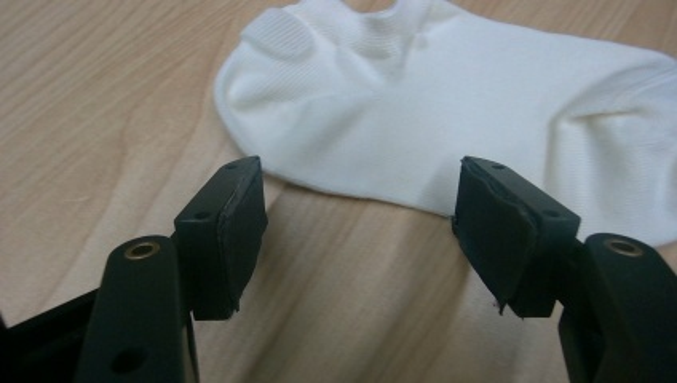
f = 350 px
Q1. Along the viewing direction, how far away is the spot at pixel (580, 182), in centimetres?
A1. 11.3 centimetres

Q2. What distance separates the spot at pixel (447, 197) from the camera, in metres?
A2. 0.110 metres

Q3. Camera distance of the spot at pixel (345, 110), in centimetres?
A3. 12.1 centimetres

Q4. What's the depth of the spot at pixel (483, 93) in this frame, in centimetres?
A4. 12.5 centimetres

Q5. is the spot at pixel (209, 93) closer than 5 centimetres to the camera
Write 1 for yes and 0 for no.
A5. 0

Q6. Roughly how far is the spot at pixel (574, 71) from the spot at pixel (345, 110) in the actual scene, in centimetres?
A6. 8.8 centimetres

